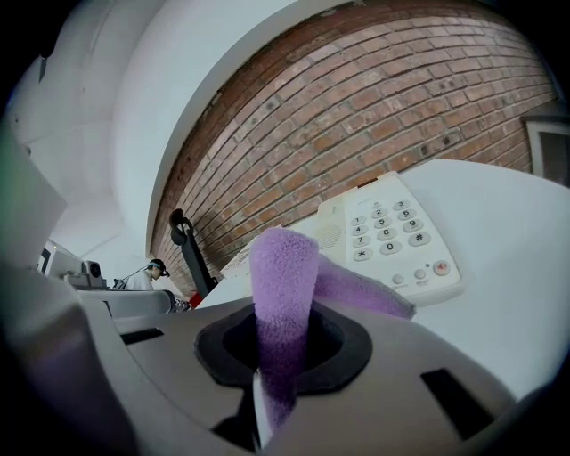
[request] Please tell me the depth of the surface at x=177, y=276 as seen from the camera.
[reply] Roughly 1.653 m
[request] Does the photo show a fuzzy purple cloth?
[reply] Yes
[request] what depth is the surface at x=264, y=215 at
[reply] Roughly 0.618 m
